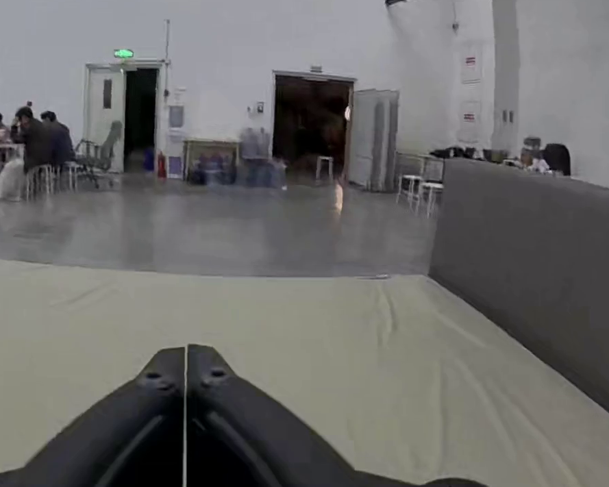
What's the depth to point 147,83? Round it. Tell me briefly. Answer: About 623 centimeters.
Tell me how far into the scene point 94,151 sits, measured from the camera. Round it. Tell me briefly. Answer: About 530 centimeters from the camera.
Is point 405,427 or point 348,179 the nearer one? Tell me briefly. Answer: It looks like point 405,427 is nearer.
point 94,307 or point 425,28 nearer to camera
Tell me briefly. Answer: Point 94,307, it seems.
